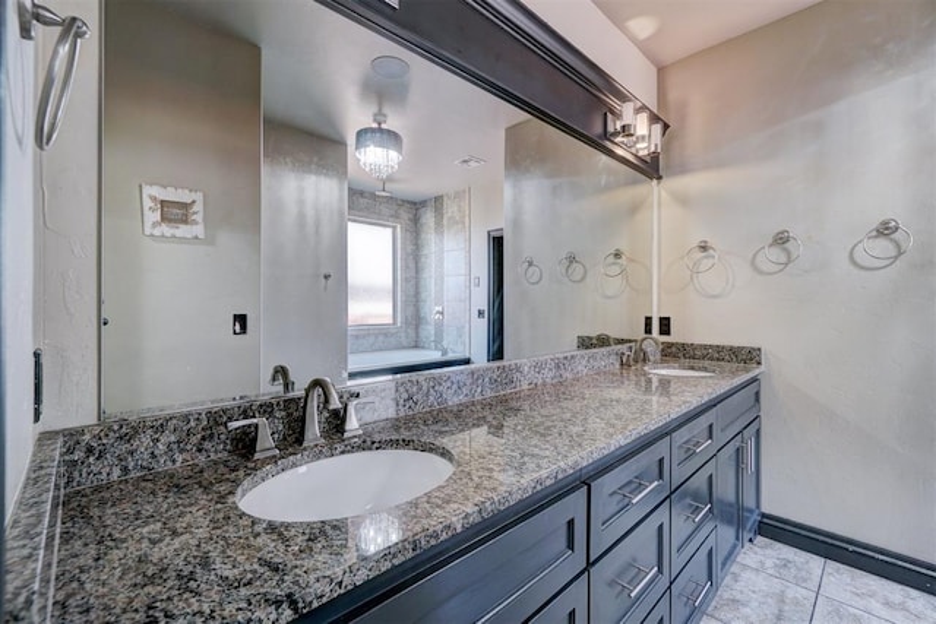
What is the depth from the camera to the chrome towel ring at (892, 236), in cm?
185.8
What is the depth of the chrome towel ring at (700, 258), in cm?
245.1
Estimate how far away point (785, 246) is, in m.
2.160
